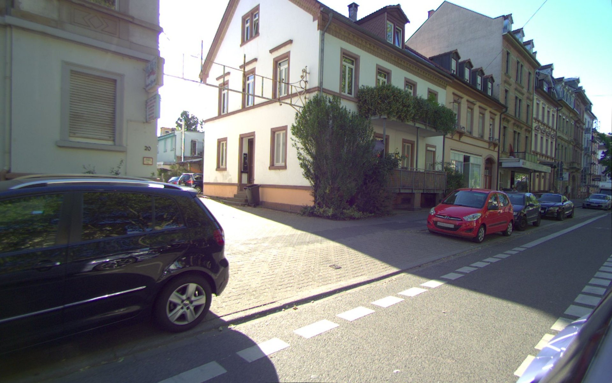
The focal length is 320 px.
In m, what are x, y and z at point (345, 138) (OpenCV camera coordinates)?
(1.62, -1.78, 11.80)

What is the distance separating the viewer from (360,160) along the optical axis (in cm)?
1241

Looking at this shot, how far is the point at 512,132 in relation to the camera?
29696mm

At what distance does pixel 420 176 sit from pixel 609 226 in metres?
8.09

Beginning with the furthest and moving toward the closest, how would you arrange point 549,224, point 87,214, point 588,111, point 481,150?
1. point 588,111
2. point 481,150
3. point 549,224
4. point 87,214

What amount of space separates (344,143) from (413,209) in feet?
17.3

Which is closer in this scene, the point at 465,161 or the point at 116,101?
the point at 116,101

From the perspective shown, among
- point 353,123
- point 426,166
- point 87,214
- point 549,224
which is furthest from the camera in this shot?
point 426,166

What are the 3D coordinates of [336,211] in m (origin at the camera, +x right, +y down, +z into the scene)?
(1.33, 0.88, 12.18)

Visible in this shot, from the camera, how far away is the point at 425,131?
1803 centimetres

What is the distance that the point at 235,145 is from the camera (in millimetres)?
18578

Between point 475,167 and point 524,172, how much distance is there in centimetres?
1515

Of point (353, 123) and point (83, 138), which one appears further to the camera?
point (353, 123)

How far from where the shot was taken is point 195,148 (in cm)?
3779

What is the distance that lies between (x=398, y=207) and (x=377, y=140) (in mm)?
4500

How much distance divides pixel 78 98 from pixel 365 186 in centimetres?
1094

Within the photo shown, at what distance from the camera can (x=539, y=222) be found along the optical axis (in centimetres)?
1387

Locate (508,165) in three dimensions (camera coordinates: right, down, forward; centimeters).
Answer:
(1920, -201, 2934)

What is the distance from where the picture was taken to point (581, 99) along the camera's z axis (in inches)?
1951

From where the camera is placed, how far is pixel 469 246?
28.0 feet

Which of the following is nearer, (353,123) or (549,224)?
(353,123)

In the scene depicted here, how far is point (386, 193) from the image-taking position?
13478mm

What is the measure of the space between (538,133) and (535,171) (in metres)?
4.16
